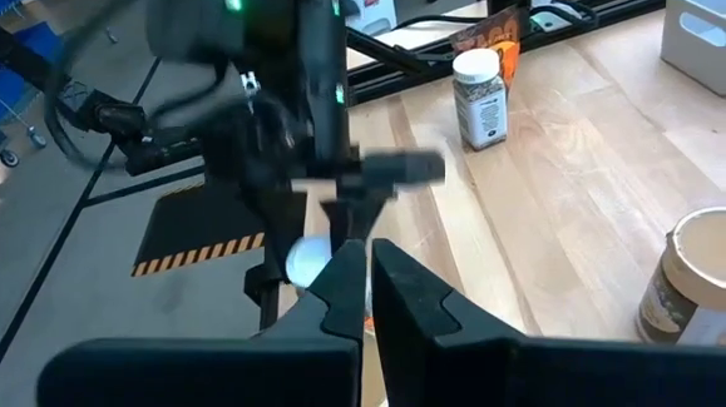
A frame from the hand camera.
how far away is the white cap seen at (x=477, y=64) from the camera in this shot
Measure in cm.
It's about 41 centimeters away.
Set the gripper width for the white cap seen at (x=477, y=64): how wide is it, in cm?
Close to 4 centimeters.
